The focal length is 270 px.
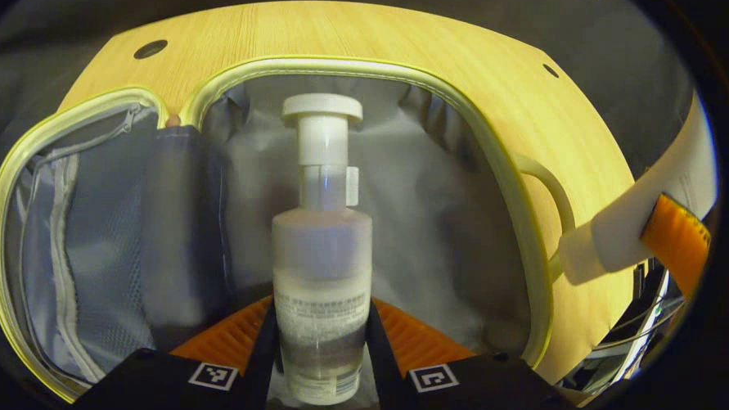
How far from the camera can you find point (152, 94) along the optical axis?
0.412ft

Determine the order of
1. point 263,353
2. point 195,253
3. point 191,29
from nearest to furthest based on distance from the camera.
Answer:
point 263,353 → point 195,253 → point 191,29

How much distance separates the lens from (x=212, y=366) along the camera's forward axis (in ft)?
0.20

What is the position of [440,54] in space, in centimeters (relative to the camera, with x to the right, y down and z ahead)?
(13.7, -27.5, 35.3)

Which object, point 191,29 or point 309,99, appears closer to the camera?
point 309,99

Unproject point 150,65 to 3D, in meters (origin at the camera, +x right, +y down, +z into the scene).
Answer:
(-0.285, -0.221, 0.217)

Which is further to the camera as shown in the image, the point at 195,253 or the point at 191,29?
the point at 191,29

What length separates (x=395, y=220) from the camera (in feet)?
0.70

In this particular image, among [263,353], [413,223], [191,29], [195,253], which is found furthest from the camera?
[191,29]

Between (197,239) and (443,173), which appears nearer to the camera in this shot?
(197,239)

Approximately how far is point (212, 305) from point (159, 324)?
0.099ft

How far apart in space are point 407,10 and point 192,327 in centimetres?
65.4

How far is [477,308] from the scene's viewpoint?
192 mm

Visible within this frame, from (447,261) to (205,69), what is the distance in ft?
1.15

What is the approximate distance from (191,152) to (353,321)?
0.440 ft

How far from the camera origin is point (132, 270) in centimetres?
10.4

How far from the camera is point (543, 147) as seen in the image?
323 mm

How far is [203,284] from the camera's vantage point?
0.10 m

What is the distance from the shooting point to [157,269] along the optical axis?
0.294ft

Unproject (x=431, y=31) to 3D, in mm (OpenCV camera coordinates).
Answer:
(146, -369, 386)

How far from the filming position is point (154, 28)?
0.24 metres

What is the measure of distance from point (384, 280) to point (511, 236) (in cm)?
10.7

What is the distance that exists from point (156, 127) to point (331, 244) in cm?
15.5
